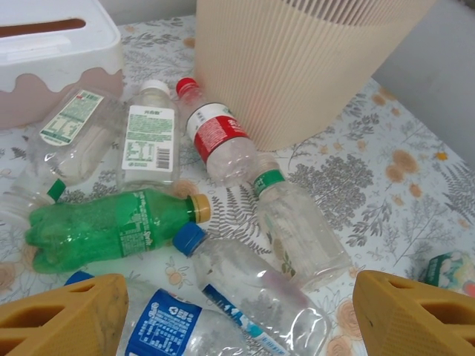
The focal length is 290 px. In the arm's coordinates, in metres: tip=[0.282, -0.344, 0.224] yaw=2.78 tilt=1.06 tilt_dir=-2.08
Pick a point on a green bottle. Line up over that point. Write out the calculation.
Green bottle: pixel (104, 226)
Going straight down, the gripper lands at: (191, 339)
Offset right in the image ~ -0.081 m
Offset up in the image ~ 0.085 m
Image right, in the arm's axes = (cos(yaw), sin(yaw)) = (cos(2.78), sin(2.78)) = (-0.935, 0.354)
Image up, in the arm's axes = (-sin(yaw), cos(yaw)) = (-0.354, -0.935)
Move = offset right * image right + offset up * image up = -0.081 * (-0.935, 0.354) + 0.085 * (-0.354, -0.935) = (0.046, -0.108) m
Goal = tip + move = (0.282, -0.344) + (0.046, -0.108) = (0.328, -0.452) m
Distance to move = sqrt(0.046**2 + (-0.108)**2) = 0.117 m
Already lined up (within 0.02 m)? 0.117 >= 0.02, so no
